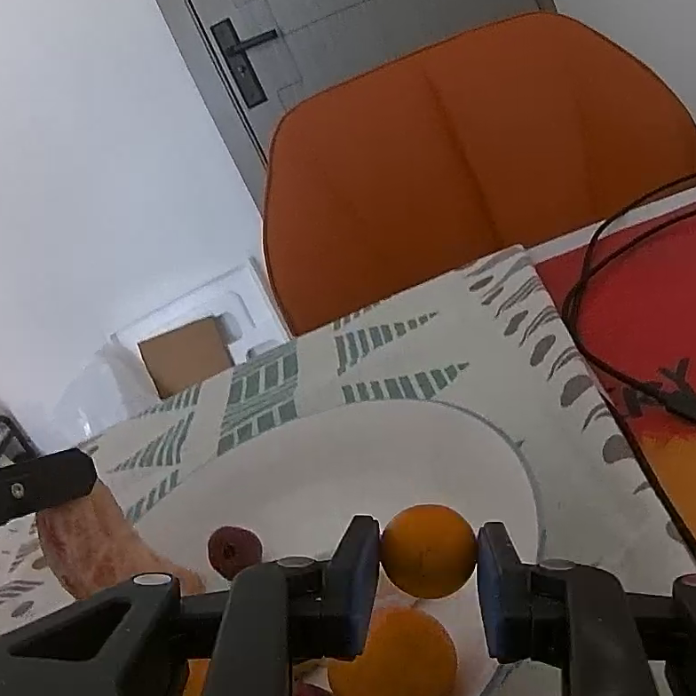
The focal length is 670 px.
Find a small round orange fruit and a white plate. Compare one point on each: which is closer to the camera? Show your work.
Small round orange fruit: pixel (425, 544), depth: about 12.2 cm
White plate: pixel (292, 485), depth: about 28.8 cm
Compare the depths: 12.2 < 28.8
Answer: small round orange fruit
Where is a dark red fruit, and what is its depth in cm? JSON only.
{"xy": [224, 549], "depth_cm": 26.4}
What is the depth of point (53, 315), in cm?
161.7
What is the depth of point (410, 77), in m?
0.69
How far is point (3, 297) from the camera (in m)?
1.57
